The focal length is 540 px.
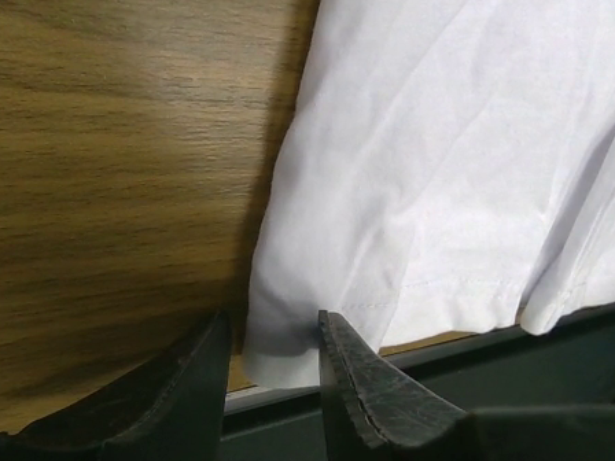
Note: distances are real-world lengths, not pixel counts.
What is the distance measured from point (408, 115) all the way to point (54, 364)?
0.11 meters

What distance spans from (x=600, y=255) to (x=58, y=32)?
0.21m

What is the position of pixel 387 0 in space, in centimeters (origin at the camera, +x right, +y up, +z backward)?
(1.7, 4.9, -11.8)

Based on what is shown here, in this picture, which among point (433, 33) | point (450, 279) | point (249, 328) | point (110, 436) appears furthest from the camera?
point (450, 279)

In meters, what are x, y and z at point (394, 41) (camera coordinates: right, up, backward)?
(0.020, 0.043, -0.125)

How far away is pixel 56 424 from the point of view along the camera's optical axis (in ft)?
0.24

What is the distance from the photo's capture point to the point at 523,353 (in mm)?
262

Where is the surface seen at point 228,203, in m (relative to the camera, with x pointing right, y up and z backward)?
(-0.019, 0.006, -0.132)

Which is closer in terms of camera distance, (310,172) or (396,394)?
(396,394)

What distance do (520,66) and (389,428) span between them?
4.67 inches

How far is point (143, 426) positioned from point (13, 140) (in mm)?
62

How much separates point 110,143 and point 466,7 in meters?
0.09

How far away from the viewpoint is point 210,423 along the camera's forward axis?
0.11 metres

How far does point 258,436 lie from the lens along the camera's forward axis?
18.7 cm

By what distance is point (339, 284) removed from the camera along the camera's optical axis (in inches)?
5.93

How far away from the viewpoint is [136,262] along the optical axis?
0.13m

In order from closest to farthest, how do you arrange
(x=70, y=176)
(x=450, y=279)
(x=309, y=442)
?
(x=70, y=176) → (x=450, y=279) → (x=309, y=442)

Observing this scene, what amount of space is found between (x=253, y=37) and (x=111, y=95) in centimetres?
3.1

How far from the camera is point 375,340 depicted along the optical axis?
0.544ft

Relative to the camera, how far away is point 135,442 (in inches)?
2.39

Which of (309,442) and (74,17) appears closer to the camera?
(74,17)

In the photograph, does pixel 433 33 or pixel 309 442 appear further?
pixel 309 442

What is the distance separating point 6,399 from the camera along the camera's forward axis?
4.98 inches
